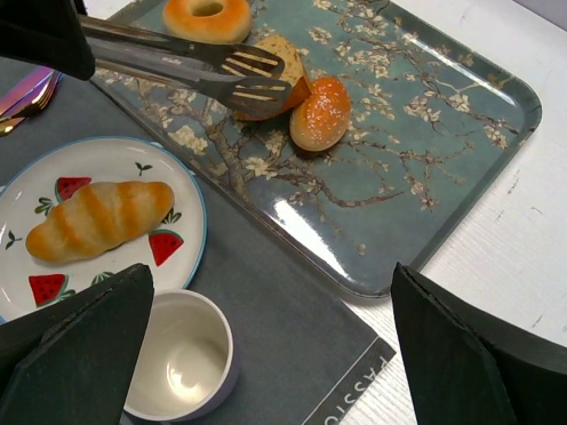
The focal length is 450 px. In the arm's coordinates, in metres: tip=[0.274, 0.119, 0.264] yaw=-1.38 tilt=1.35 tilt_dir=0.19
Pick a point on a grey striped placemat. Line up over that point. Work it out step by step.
Grey striped placemat: pixel (311, 357)
Going straight down, the gripper lands at: (279, 377)
Offset right in the image ≈ 0.027 m
Offset up in the image ≈ 0.016 m
Image right, in the arm's axes = (cos(yaw), sin(yaw)) = (cos(-1.38), sin(-1.38)) = (0.190, -0.982)
Image up, in the arm's axes = (-sin(yaw), cos(yaw)) = (0.982, 0.190)
Move = offset right · image right + offset up · image up = 0.027 · (0.190, -0.982) + 0.016 · (0.982, 0.190) = (0.021, -0.023) m
Goal = tip + move = (0.274, 0.119) + (0.021, -0.023) = (0.295, 0.096) m
Distance to move = √(0.021² + (-0.023)²) = 0.031 m
Lined up before the move (within 0.02 m)? 0.031 ≥ 0.02, so no
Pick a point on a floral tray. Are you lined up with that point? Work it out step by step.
Floral tray: pixel (441, 117)
Going straight down, the gripper lands at: (279, 377)
Offset right in the image ≈ 0.168 m
Offset up in the image ≈ 0.264 m
Image right, in the arm's axes = (cos(yaw), sin(yaw)) = (cos(-1.38), sin(-1.38)) = (0.190, -0.982)
Image up, in the arm's axes = (-sin(yaw), cos(yaw)) = (0.982, 0.190)
Move = offset right · image right + offset up · image up = 0.168 · (0.190, -0.982) + 0.264 · (0.982, 0.190) = (0.291, -0.115) m
Goal = tip + move = (0.274, 0.119) + (0.291, -0.115) = (0.565, 0.004) m
Distance to move = √(0.291² + (-0.115)²) = 0.313 m
Lined up (within 0.02 m)? 0.313 ≥ 0.02, so no
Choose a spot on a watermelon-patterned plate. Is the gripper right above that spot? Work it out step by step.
Watermelon-patterned plate: pixel (20, 285)
Going straight down, the gripper lands at: (279, 377)
Offset right in the image ≈ -0.232 m
Offset up in the image ≈ 0.075 m
Image right, in the arm's axes = (cos(yaw), sin(yaw)) = (cos(-1.38), sin(-1.38)) = (0.190, -0.982)
Image up, in the arm's axes = (-sin(yaw), cos(yaw)) = (0.982, 0.190)
Move = offset right · image right + offset up · image up = -0.232 · (0.190, -0.982) + 0.075 · (0.982, 0.190) = (0.030, 0.242) m
Goal = tip + move = (0.274, 0.119) + (0.030, 0.242) = (0.304, 0.361) m
Distance to move = √(0.030² + 0.242²) = 0.244 m
Lined up (within 0.02 m)? 0.244 ≥ 0.02, so no
